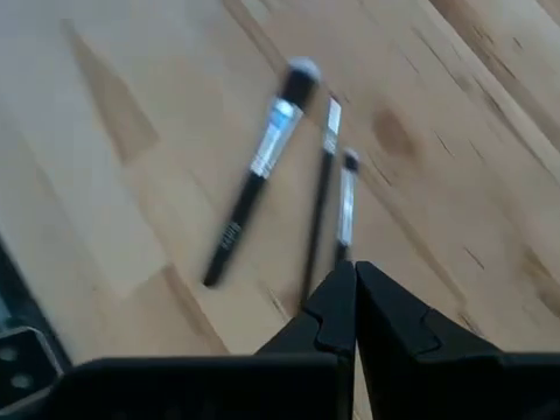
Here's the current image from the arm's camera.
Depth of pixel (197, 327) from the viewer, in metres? roughly 0.238 metres
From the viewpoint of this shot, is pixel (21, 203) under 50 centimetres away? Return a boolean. true
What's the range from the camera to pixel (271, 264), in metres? roughly 0.228 metres
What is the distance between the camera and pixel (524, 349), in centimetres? roughly 18.8 centimetres
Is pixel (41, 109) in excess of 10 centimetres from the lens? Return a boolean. true
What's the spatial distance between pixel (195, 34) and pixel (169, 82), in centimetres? roughly 3.5 centimetres
